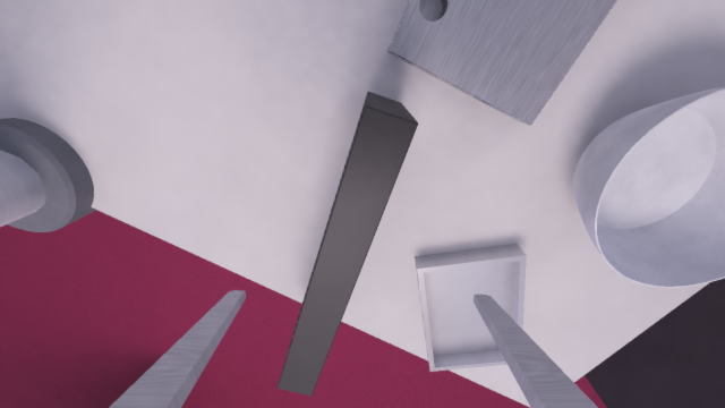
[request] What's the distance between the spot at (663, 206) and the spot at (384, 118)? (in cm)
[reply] 25.1 cm
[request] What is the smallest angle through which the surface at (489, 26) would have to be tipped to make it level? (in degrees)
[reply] 0 degrees
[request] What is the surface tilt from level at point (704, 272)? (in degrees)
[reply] 77 degrees
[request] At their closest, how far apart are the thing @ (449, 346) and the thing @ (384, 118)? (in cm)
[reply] 5.8 cm
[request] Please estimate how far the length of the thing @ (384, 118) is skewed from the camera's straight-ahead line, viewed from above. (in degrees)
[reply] 14 degrees
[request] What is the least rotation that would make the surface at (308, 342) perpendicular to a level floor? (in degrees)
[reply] 90 degrees
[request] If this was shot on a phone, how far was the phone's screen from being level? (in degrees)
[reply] 24 degrees
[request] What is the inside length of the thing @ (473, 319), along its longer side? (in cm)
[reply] 11.7 cm
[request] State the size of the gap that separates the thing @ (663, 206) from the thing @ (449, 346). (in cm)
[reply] 4.5 cm
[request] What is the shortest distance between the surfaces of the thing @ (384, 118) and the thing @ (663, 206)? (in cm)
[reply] 12.3 cm
